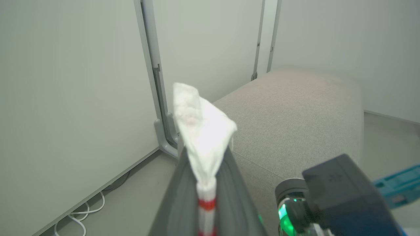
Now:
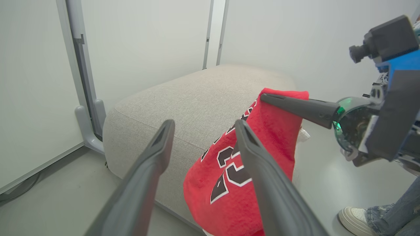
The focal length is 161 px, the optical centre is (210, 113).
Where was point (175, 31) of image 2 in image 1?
[228, 44]
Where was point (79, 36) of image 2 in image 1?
[157, 66]
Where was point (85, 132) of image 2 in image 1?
[160, 139]
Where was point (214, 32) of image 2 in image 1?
[265, 36]
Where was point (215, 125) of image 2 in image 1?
[275, 146]
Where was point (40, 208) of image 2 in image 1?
[132, 197]
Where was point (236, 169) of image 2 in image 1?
hidden
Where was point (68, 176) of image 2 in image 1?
[149, 174]
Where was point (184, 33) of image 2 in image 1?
[236, 43]
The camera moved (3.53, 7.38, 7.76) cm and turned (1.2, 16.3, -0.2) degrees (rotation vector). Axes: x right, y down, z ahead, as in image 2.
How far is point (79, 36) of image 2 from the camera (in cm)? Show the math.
In image 1: (157, 66)
Lens distortion: too large to triangulate
Estimated depth: about 54.9 cm
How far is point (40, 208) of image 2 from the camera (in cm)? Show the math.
In image 1: (132, 197)
Lens distortion: too large to triangulate
Estimated depth: about 49.0 cm
